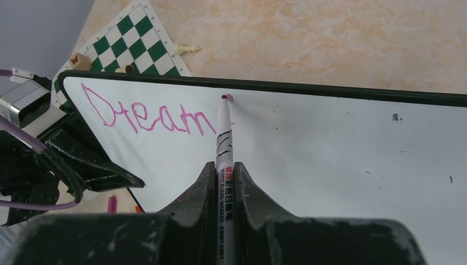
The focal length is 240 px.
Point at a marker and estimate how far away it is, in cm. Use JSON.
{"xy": [224, 150], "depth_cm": 13.6}
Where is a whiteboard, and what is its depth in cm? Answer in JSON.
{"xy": [346, 157], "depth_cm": 17.1}
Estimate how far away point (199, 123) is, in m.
0.202
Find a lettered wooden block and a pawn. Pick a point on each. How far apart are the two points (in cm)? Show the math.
Lettered wooden block: at (80, 62), depth ~ 51.4 cm
Pawn: at (180, 49), depth ~ 46.1 cm
Offset across the image ~ 23.3 cm
Depth offset = 51.4 - 46.1 = 5.3 cm
Straight-line distance = sqrt(offset across the image**2 + depth offset**2) = sqrt(23.3**2 + 5.3**2) = 23.9 cm
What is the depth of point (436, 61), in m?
0.329
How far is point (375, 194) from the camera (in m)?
0.185
